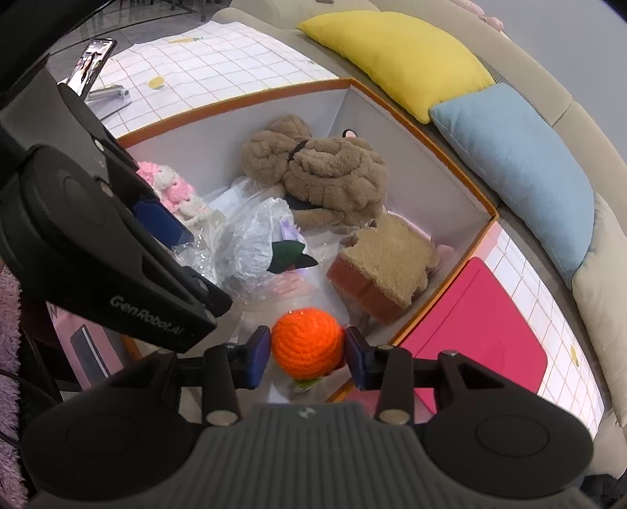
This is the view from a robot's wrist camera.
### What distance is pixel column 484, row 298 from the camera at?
18.0 cm

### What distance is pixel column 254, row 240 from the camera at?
14.7 cm

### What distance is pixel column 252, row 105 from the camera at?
22.5 cm

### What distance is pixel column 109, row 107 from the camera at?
31.5 cm

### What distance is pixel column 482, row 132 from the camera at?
42.1 cm

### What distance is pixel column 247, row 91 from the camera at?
40.8 cm

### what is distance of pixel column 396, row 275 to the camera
22.2 cm

